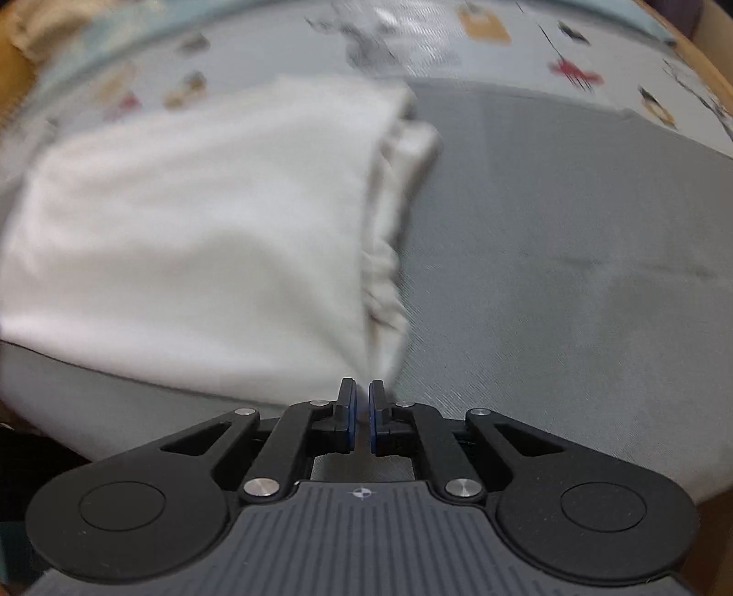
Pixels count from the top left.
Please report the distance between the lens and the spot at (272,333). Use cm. ~16.7 cm.
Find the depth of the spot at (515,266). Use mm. ~204 mm.
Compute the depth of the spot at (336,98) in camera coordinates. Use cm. ~25.2 cm.
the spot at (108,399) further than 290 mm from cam No.
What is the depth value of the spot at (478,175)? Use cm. ~23.3 cm.
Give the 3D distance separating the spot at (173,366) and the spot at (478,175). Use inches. ~9.7 in.
